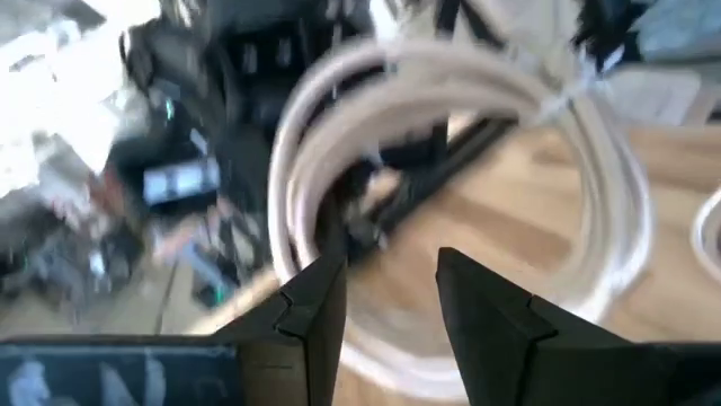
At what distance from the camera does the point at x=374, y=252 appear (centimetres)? 54.2
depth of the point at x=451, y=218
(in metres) 0.507
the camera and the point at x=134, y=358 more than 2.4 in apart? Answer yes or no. No.
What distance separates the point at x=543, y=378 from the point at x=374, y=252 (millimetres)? 489
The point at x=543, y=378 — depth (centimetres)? 5.5
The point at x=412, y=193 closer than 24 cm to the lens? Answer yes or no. No.
